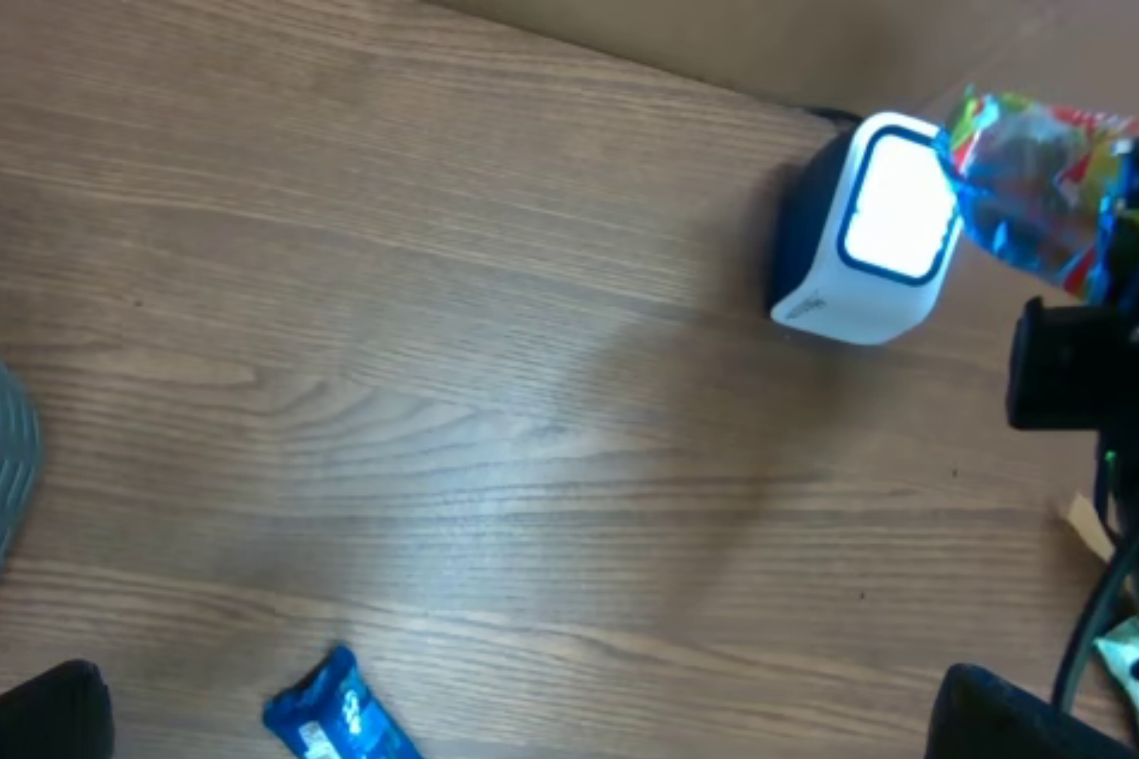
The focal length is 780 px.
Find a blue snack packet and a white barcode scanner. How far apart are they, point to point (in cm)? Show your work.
Blue snack packet: at (326, 717), depth ≈ 41.8 cm
White barcode scanner: at (869, 226), depth ≈ 46.0 cm
Offset in the image plane ≈ 41.7 cm
Depth offset = 46.0 − 41.8 = 4.2 cm
Straight-line distance = √(offset in the image plane² + depth offset²) = √(41.7² + 4.2²) = 41.9 cm
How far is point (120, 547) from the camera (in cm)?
42.0
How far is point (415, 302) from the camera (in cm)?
46.9
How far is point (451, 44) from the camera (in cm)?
49.2
